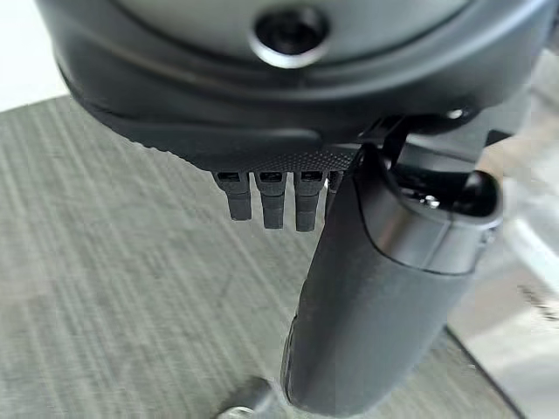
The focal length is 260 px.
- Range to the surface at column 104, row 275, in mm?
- Roughly 572 mm from the viewpoint.
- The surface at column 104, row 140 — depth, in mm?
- It's about 724 mm away.
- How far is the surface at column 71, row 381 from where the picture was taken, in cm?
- Depth: 47.6 cm.
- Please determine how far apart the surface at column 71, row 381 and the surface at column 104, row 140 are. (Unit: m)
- roughly 0.582 m
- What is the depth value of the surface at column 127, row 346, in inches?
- That's 20.4 in.
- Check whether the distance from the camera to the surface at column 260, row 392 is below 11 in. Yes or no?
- no
